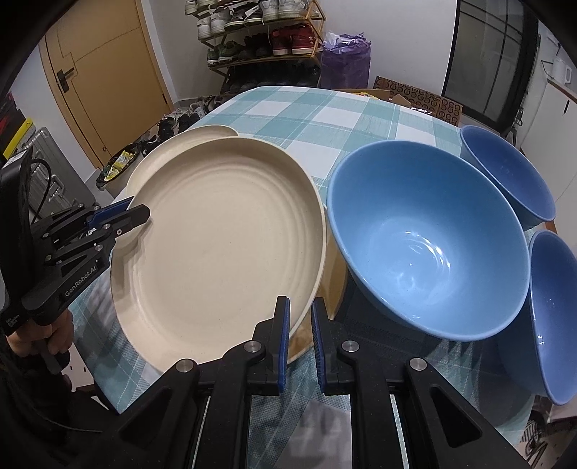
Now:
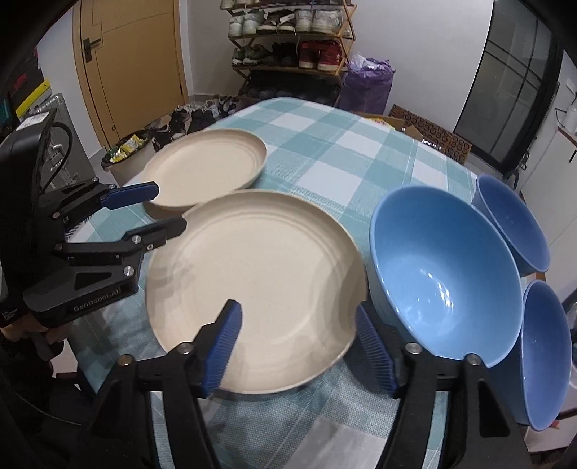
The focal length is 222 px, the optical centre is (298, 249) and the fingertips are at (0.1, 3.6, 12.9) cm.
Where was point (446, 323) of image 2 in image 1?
[445, 286]
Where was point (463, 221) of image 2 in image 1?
[448, 172]
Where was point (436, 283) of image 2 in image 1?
[428, 244]
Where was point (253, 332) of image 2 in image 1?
[231, 315]
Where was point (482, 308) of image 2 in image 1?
[482, 267]
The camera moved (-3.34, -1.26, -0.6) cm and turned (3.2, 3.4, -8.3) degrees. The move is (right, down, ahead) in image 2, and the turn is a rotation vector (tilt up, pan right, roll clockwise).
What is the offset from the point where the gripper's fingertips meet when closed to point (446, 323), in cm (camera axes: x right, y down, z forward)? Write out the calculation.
Match in image 1: (445, 286)
Lens distortion: too large to triangulate
Depth by eye: about 18.4 cm
Right of the camera: about 15.3 cm
Down from the camera: about 7.6 cm
Offset = (right, down, depth) - fingertips = (15.3, 7.6, 18.4) - (0.1, 3.6, 12.9) = (15.2, 4.0, 5.5) cm
Would the fingertips close on that exact spot? no
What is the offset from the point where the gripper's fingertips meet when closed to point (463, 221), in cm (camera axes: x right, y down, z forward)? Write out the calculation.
Match in image 1: (448, 172)
Lens distortion: too large to triangulate
Depth by eye: about 18.5 cm
Right of the camera: about 17.4 cm
Down from the camera: about -3.0 cm
Offset = (right, down, depth) - fingertips = (17.4, -3.0, 18.5) - (0.1, 3.6, 12.9) = (17.3, -6.6, 5.6) cm
Would the fingertips close on that exact spot? no
